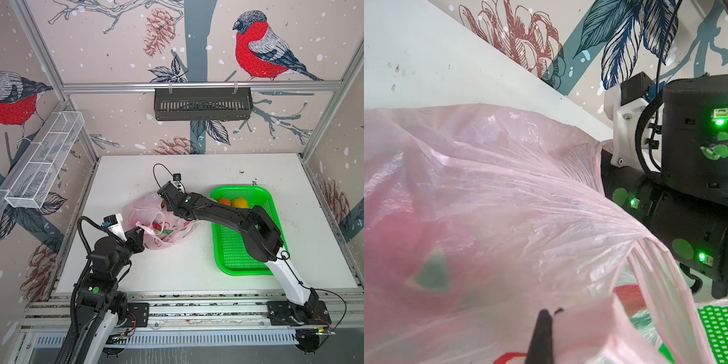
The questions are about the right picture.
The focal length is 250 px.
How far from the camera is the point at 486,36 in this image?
0.541 m

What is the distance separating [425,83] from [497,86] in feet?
0.473

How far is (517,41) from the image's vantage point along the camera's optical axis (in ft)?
1.824

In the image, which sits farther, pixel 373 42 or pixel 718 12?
pixel 718 12

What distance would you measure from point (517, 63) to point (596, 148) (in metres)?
0.449

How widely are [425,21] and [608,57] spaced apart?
40.7cm

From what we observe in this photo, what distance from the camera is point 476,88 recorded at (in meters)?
0.431

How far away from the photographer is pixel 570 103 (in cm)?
65.1

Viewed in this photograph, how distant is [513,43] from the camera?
55.8 cm

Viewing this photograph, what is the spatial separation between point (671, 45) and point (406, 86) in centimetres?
59.6

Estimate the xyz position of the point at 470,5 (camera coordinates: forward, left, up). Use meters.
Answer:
(0.497, 0.152, 0.332)

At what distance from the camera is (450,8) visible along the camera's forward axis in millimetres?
496

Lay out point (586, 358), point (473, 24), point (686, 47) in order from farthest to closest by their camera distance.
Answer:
point (686, 47) > point (473, 24) > point (586, 358)

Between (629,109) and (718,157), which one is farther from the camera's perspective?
(629,109)

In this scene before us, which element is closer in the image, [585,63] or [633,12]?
[633,12]

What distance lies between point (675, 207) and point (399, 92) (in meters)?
0.343

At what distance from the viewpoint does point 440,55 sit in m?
0.415

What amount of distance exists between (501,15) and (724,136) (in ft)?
1.722

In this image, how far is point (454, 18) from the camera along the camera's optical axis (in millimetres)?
508

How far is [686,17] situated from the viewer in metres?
0.554

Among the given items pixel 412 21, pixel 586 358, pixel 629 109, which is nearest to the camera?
pixel 586 358

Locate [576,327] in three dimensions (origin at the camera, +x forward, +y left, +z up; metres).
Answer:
(0.080, -0.010, -0.044)

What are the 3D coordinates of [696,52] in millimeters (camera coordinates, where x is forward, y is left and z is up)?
(615, -382, 308)
